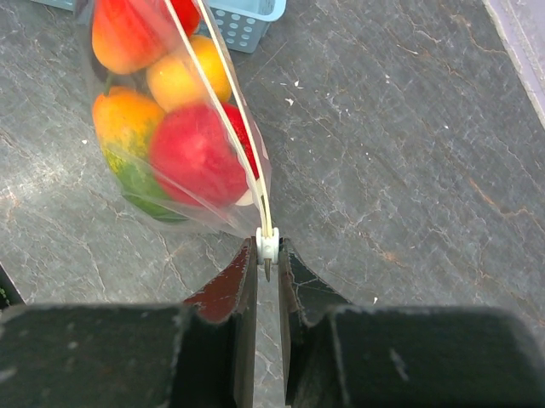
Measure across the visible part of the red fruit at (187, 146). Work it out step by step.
Physical size ≈ 6.5 cm
Edge pixels: (172, 112), (214, 206)
Size in pixels = √((214 - 172)² + (206 - 112)²) = 103 px
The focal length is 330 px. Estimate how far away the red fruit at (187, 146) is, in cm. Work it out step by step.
Depth = focal length · physical size / size in pixels = 330 · 6.5 / 103 = 20.8 cm
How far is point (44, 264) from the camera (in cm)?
32.8
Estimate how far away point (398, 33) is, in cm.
44.8
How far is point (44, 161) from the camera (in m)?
0.33
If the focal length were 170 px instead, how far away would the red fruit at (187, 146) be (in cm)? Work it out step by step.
Depth = focal length · physical size / size in pixels = 170 · 6.5 / 103 = 10.7 cm
